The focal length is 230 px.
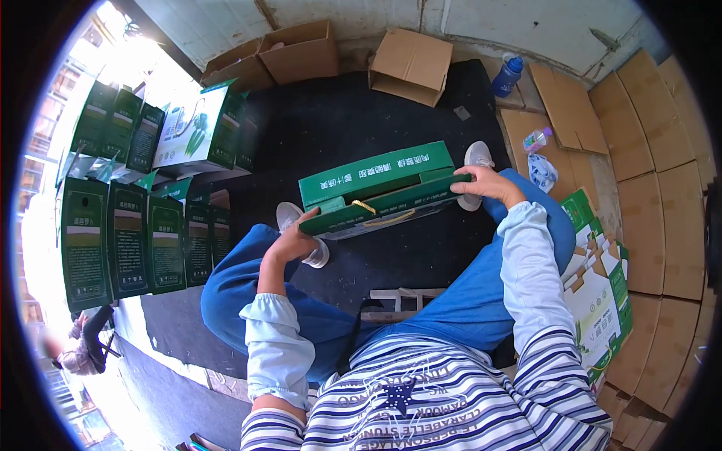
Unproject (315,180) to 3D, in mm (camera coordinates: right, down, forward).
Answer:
(-123, -123, 499)

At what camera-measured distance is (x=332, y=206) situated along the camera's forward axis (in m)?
0.491

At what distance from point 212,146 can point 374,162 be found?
0.484m

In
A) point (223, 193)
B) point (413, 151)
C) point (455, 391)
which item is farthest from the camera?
point (223, 193)

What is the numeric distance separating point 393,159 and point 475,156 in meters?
0.388

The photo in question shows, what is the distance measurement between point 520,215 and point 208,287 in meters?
0.535

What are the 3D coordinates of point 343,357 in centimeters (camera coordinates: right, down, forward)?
(-4.9, 22.9, 39.1)

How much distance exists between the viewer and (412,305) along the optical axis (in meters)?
0.722

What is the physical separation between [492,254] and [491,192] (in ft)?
0.410

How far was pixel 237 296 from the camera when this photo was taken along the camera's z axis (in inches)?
12.72

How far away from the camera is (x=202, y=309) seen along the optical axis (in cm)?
30.4

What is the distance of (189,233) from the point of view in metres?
0.538

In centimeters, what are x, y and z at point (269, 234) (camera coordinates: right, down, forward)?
(-24.4, -0.4, 52.4)

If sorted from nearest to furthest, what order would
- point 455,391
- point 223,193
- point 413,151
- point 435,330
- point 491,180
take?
1. point 455,391
2. point 491,180
3. point 435,330
4. point 413,151
5. point 223,193

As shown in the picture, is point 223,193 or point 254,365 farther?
point 223,193

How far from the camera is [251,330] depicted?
0.297 m

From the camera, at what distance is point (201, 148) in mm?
518

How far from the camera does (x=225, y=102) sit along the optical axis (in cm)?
52.1

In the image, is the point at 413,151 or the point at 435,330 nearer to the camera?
the point at 435,330

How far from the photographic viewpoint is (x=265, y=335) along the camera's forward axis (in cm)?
29.2

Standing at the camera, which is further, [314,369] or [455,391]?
[314,369]

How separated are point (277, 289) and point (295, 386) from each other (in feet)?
0.527

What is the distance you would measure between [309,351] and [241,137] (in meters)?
0.717
